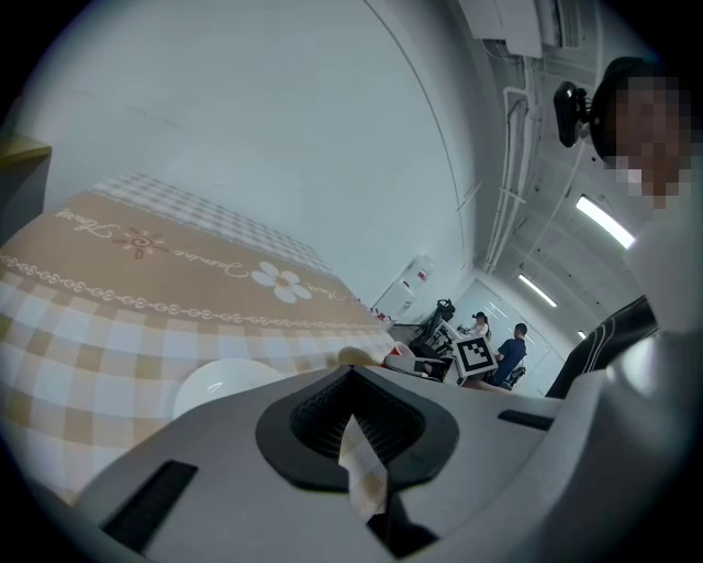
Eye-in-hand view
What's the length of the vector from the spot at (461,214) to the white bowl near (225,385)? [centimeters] approx 273.3 cm
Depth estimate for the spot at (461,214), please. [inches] Estimated at 78.3 in.
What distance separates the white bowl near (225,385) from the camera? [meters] It's 0.149 m away.
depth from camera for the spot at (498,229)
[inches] About 88.2 in.
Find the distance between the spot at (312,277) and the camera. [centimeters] 61.9 cm or so.
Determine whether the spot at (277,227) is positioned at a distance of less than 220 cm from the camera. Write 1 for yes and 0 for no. 1
